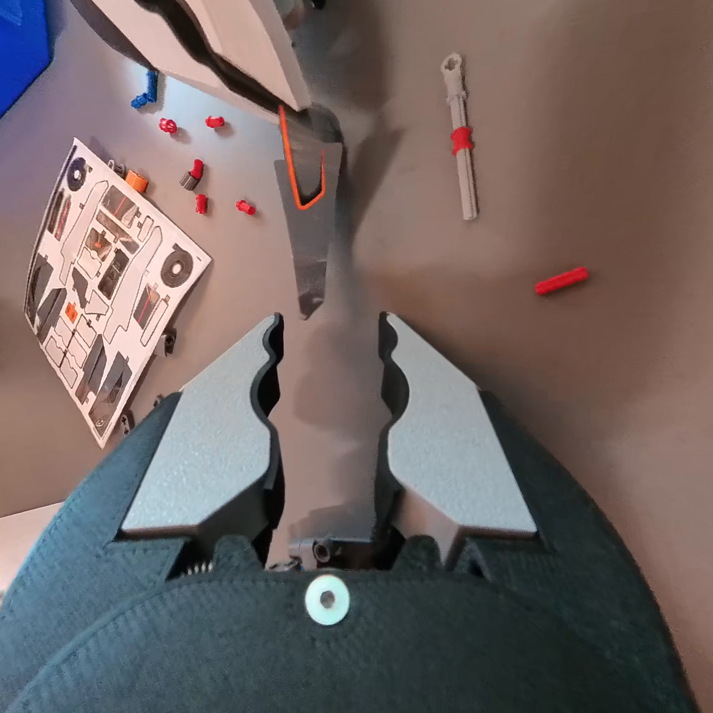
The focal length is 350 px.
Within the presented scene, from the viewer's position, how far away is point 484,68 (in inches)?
5.59

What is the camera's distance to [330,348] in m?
0.166

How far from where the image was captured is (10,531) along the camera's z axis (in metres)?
0.273

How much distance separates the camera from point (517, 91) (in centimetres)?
13.7

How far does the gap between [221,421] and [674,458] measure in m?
0.135

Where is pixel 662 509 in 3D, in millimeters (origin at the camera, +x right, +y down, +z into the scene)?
(94, 48, 118)

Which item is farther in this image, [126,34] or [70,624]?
[126,34]

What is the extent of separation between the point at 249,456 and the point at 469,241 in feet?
0.382

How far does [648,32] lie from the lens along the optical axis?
12.2cm

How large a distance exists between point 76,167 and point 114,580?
29.6cm

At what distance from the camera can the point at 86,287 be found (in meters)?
0.234

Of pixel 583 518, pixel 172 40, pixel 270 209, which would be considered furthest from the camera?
pixel 270 209

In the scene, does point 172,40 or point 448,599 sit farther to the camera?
point 172,40

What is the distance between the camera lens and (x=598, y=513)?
0.069 meters

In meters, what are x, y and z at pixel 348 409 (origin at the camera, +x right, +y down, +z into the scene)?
(-0.005, 0.024, 0.161)

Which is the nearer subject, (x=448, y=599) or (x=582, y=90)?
(x=448, y=599)

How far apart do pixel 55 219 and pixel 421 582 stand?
0.332 m

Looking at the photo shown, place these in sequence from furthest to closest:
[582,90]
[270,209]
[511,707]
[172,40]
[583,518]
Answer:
[270,209] > [582,90] > [172,40] > [583,518] > [511,707]

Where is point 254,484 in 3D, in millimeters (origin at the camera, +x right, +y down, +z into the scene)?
(-20, 25, 68)

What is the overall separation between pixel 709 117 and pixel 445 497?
0.142 m

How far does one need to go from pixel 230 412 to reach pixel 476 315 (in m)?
0.100

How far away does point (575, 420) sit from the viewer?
0.128 meters

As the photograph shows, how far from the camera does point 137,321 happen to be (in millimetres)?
211
